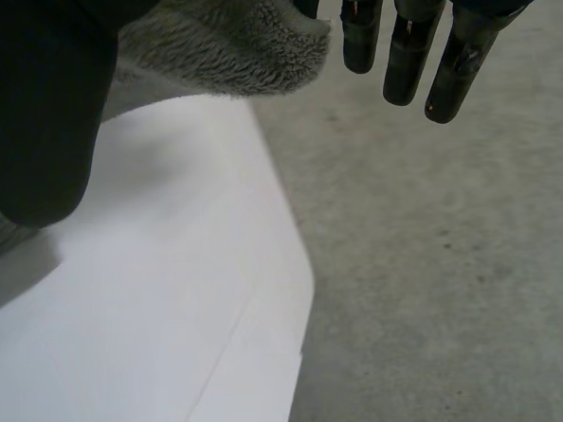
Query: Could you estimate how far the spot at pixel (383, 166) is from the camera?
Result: Approx. 52.6 cm
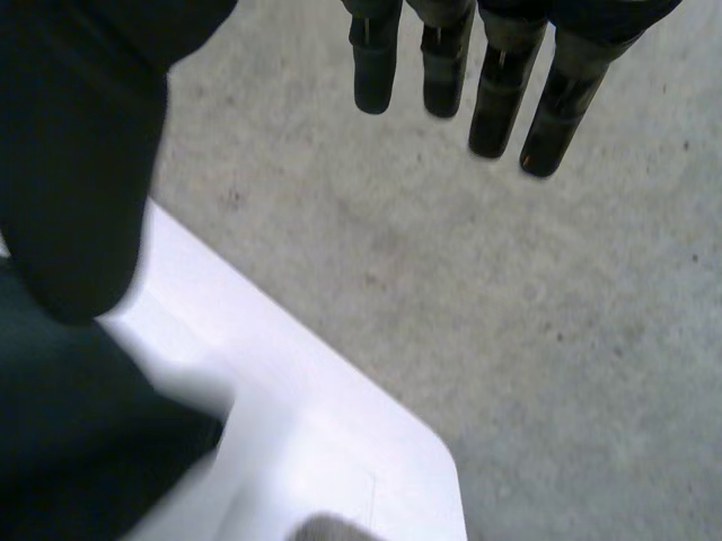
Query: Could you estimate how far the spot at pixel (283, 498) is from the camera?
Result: Approx. 33.0 cm
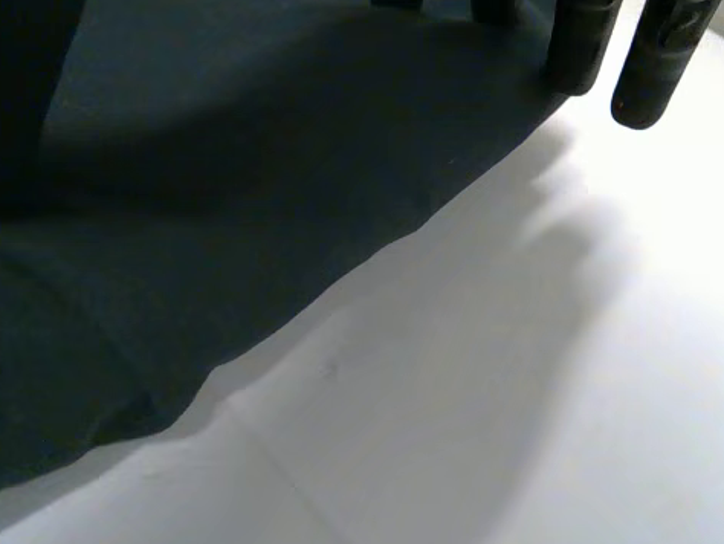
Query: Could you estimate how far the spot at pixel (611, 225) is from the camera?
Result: Approx. 20.2 cm
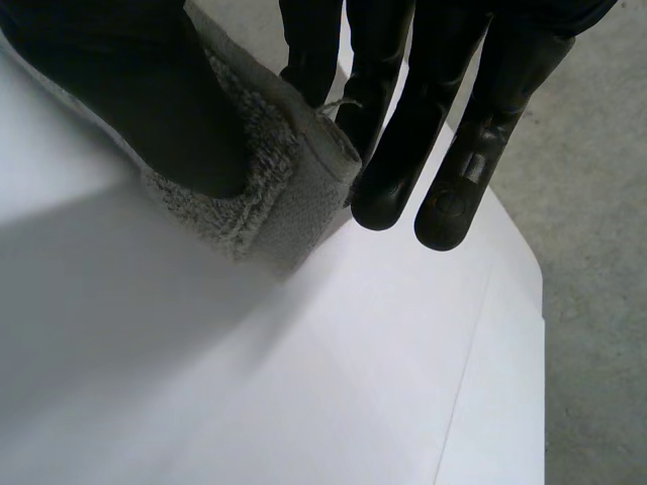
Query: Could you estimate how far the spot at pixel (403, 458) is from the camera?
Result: Approx. 23.8 cm
